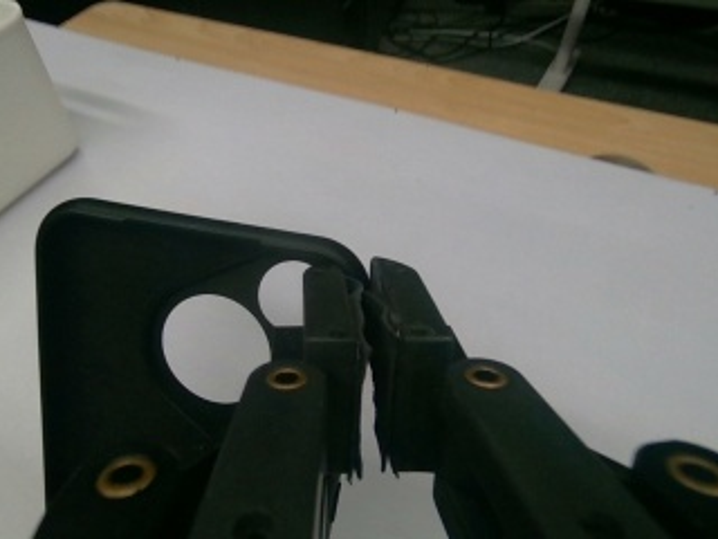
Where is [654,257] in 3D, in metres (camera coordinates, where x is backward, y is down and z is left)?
(-0.269, -0.007, -0.153)

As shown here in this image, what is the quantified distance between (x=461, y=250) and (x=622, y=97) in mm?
1497

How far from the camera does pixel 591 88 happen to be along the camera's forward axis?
5.002 feet

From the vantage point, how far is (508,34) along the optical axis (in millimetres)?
1757

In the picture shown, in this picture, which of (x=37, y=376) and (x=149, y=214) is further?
(x=37, y=376)

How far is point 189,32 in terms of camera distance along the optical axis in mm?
470

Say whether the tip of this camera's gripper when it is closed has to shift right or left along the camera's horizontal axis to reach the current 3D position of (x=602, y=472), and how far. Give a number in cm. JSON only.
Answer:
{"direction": "right", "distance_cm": 2.7}

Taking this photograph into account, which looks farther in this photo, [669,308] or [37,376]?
[669,308]

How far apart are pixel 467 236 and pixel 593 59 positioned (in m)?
1.645

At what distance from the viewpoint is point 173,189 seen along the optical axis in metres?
0.303

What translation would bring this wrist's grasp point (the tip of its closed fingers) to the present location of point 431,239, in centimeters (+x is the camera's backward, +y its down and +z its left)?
(-16.4, -2.3, -4.2)

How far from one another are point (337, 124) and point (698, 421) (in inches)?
10.21

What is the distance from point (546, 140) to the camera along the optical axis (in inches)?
14.21

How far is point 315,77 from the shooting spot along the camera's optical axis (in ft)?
1.364

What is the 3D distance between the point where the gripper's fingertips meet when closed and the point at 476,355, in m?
0.138

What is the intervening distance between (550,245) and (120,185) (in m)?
0.265

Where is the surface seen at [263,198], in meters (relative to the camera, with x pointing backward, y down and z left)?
(-0.297, -0.044, 0.059)

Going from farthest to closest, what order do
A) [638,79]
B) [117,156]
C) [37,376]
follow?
[638,79], [117,156], [37,376]

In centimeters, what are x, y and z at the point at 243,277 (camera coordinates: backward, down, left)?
(-9.6, 0.2, 2.3)

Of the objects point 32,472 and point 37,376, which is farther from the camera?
point 37,376

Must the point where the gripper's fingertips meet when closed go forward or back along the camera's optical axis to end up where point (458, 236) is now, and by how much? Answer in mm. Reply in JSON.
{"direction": "forward", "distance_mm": 165}

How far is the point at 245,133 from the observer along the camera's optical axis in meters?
0.337

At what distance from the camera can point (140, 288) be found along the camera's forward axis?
95 mm

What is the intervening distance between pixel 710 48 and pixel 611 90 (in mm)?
424

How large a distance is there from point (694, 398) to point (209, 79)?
0.371 metres

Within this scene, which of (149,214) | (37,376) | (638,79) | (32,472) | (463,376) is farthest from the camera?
(638,79)

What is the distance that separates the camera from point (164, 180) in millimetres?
308
